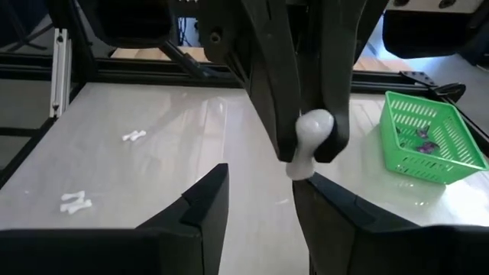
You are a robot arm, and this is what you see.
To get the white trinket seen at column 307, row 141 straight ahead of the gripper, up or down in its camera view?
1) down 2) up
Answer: 2)
